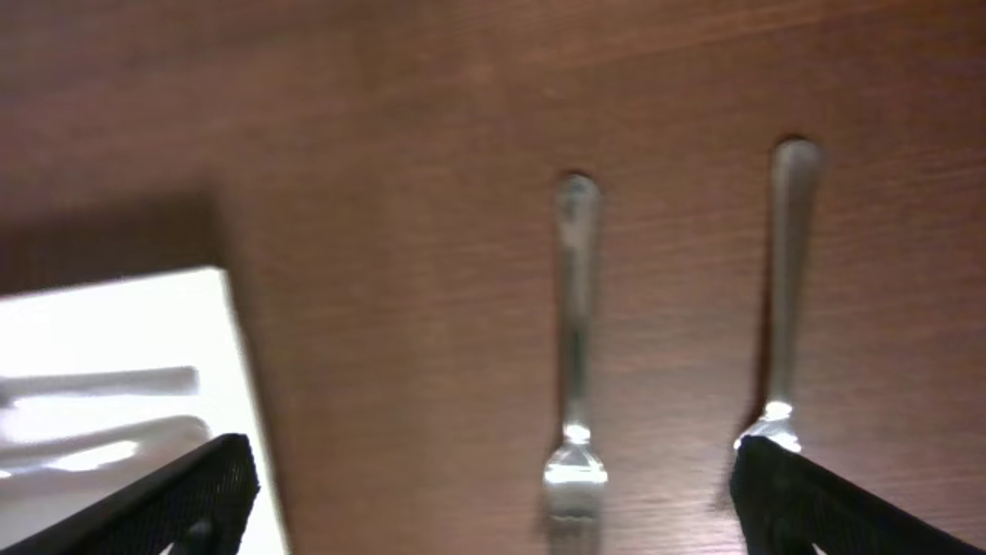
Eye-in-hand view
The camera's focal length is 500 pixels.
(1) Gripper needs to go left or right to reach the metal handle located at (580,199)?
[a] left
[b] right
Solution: [b]
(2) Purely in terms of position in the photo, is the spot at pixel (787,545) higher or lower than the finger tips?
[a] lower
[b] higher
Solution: [a]
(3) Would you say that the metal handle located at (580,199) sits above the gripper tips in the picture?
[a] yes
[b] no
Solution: [a]
